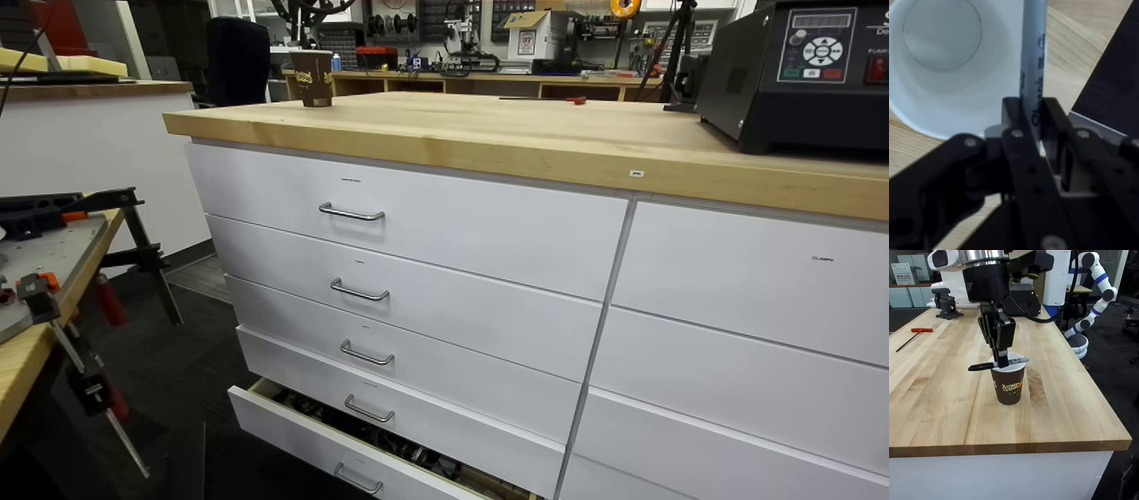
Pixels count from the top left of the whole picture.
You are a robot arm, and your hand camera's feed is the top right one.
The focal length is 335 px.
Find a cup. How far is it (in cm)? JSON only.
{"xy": [950, 95], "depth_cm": 23.6}
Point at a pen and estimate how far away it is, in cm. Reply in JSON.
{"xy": [1033, 43], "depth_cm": 15.6}
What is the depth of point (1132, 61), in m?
1.32
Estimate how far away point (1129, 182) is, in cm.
9.3
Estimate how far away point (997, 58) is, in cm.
23.8
